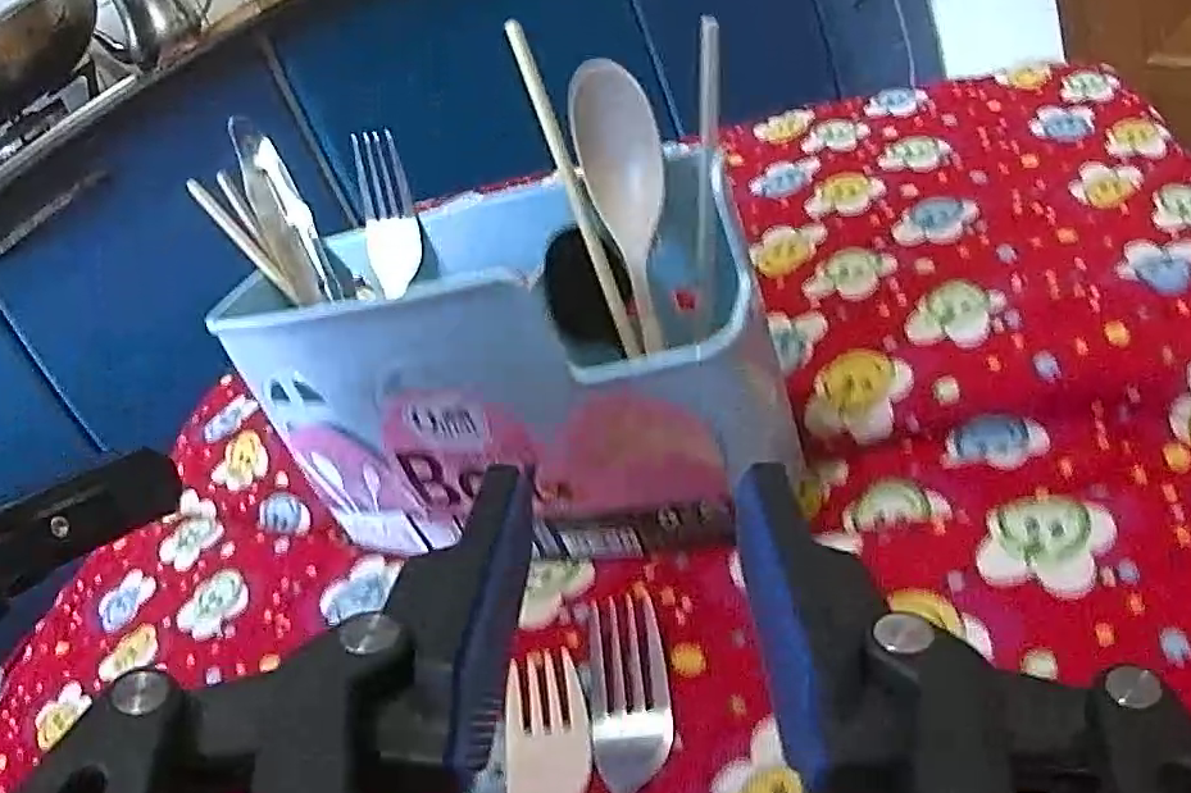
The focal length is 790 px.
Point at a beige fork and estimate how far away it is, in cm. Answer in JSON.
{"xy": [545, 696], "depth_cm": 20.6}
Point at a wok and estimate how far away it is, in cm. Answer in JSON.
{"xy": [18, 54], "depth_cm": 66.1}
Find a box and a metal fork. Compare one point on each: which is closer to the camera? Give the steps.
Box: pixel (395, 401), depth ≈ 24.0 cm
Metal fork: pixel (630, 678), depth ≈ 20.2 cm
Comparison: 20.2 < 24.0
Closer to the camera: metal fork
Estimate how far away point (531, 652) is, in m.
0.22
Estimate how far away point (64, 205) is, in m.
0.61
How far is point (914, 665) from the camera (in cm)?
6.9
